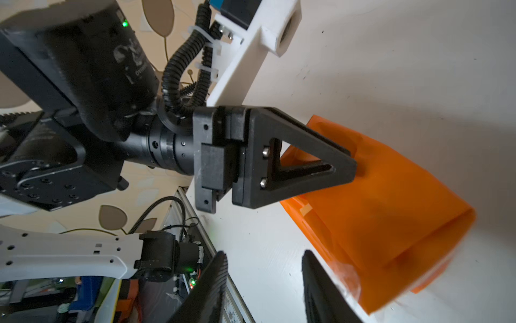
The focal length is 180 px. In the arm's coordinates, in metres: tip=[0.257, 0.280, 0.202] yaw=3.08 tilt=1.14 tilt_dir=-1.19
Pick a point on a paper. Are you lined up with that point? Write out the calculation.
Paper: pixel (391, 209)
Going straight down, the gripper lands at: (371, 260)
Error right in the picture ~ 0.054 m
Error up in the picture ~ 0.025 m
Picture right, in the arm's axes = (cos(yaw), sin(yaw)) = (cos(3.08), sin(3.08)) = (-0.998, 0.062)
Picture up, in the arm's axes = (-sin(yaw), cos(yaw)) = (-0.062, -0.998)
Move = error right * picture right + error up * picture up = 0.054 * (-0.998, 0.062) + 0.025 * (-0.062, -0.998) = (-0.055, -0.022) m
New position = tip + move = (0.257, 0.280) + (-0.055, -0.022) = (0.202, 0.258) m
Length of the move = sqrt((-0.055)**2 + (-0.022)**2) = 0.059 m
Lined up (within 0.02 m)? 0.059 >= 0.02, so no
